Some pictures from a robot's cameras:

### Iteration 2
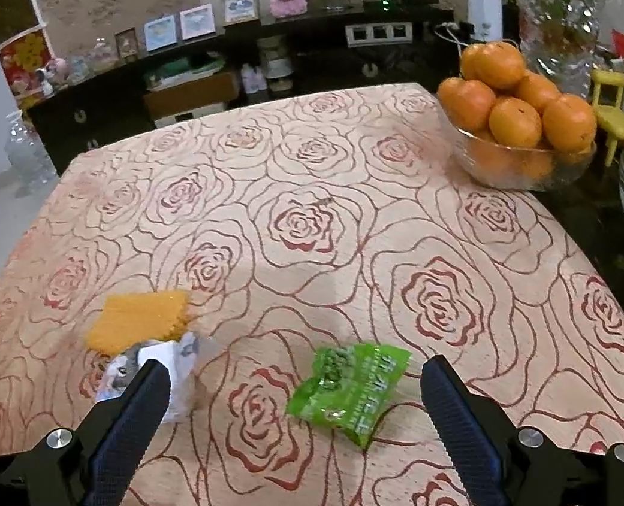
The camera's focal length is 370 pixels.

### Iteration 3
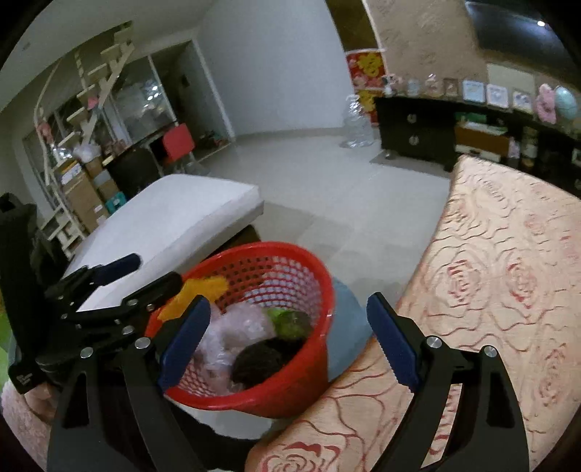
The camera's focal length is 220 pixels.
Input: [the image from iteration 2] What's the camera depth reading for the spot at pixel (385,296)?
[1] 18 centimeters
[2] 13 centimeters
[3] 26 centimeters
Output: [3] 26 centimeters
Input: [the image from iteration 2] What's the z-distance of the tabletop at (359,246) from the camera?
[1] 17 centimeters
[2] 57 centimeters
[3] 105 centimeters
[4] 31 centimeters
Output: [4] 31 centimeters
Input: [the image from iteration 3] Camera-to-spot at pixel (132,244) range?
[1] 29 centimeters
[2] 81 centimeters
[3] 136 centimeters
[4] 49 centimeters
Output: [4] 49 centimeters
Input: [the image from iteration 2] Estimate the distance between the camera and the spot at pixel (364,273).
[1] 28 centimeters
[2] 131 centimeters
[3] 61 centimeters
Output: [1] 28 centimeters
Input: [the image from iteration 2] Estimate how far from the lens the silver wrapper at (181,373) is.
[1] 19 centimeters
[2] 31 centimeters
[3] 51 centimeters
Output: [1] 19 centimeters
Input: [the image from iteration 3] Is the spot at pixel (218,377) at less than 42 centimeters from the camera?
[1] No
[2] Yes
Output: [2] Yes
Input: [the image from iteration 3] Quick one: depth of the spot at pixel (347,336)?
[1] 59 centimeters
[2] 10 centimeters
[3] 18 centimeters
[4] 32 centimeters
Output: [4] 32 centimeters
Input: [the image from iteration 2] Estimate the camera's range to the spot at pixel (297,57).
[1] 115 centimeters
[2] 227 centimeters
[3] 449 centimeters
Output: [1] 115 centimeters
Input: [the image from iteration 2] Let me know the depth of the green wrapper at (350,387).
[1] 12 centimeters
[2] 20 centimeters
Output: [2] 20 centimeters
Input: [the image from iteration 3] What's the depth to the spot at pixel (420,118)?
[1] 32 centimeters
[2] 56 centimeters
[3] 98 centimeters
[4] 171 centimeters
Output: [3] 98 centimeters
